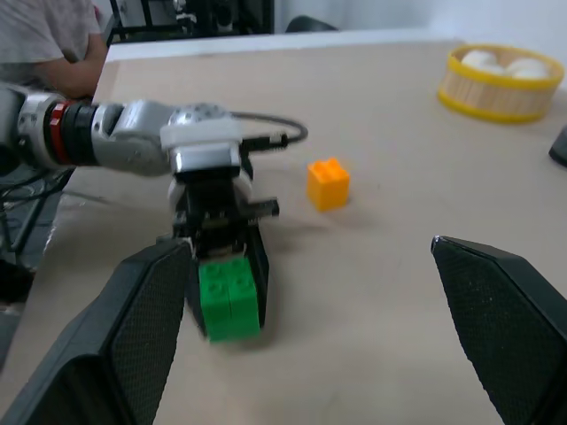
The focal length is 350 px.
What is the depth value of the surface at (128, 150)? A rough figure will do.
The camera is separated from the surface at (128, 150) by 28 cm.
What is the depth value of the surface at (217, 160)? A rough figure will do.
The camera is separated from the surface at (217, 160) by 23 cm.
What is the depth value of the surface at (304, 266)? A rough figure will do.
The camera is separated from the surface at (304, 266) by 29 cm.
What is the depth value of the surface at (344, 411)? A rough figure will do.
The camera is separated from the surface at (344, 411) by 20 cm.
What is the depth value of the surface at (357, 408)? A rough figure will do.
The camera is separated from the surface at (357, 408) by 20 cm.
What is the depth value of the surface at (537, 383)? A rough figure will do.
The camera is separated from the surface at (537, 383) by 6 cm.
What's the z-distance of the surface at (179, 296) from the camera? A rough figure will do.
The camera depth at the surface at (179, 296) is 9 cm.
Let me check the distance from the surface at (217, 160) to the surface at (344, 411). A rough figure will do.
Going straight from the surface at (217, 160) to the surface at (344, 411) covers 17 cm.
